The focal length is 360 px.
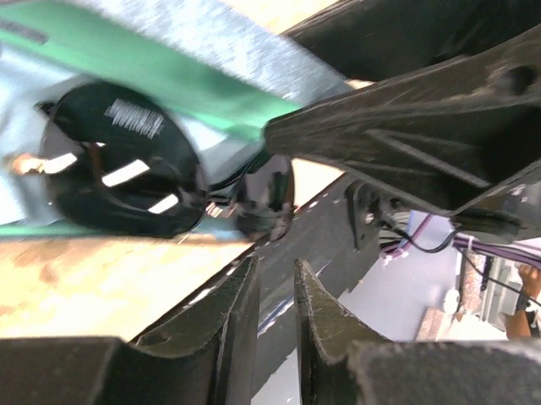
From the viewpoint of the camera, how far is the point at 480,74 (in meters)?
0.093

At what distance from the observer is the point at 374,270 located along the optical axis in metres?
0.395

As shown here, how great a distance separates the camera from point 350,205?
322 millimetres

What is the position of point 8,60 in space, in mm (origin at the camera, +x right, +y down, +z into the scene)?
(-80, -43, 116)

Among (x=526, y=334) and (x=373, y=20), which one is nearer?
(x=373, y=20)

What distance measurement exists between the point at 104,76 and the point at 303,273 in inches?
3.81

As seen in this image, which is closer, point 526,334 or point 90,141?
point 90,141

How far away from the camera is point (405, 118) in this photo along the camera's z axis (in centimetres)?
11.1

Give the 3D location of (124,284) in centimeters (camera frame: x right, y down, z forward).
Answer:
(-7.0, 4.0, 18.1)

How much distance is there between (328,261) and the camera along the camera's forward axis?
1.029 feet

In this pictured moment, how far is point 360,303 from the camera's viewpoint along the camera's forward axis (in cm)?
38.6

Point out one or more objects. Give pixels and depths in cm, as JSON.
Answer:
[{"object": "black sunglasses", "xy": [117, 170], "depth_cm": 12.7}]

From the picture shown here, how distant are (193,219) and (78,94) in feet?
0.190

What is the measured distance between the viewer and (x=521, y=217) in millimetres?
277

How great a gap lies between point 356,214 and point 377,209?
40 mm

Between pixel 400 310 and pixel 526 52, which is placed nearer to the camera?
pixel 526 52

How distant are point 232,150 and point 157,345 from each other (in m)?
0.141

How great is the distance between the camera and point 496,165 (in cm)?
11.8
